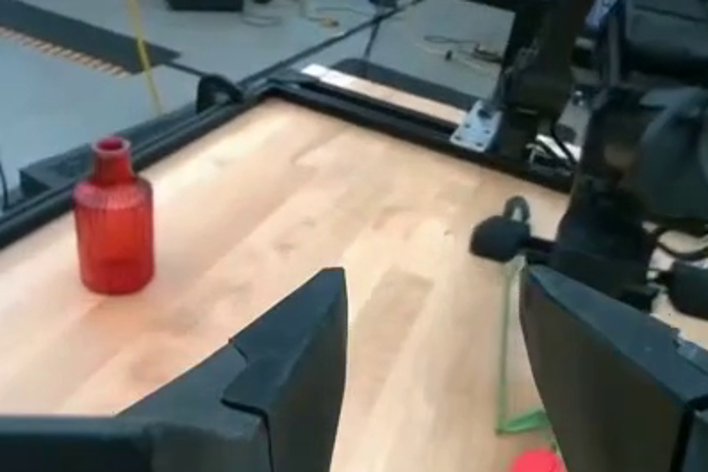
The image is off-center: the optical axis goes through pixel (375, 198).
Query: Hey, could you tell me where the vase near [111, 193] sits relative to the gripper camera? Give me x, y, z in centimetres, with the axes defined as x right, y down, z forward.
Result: (-20.2, -0.4, 44.1)
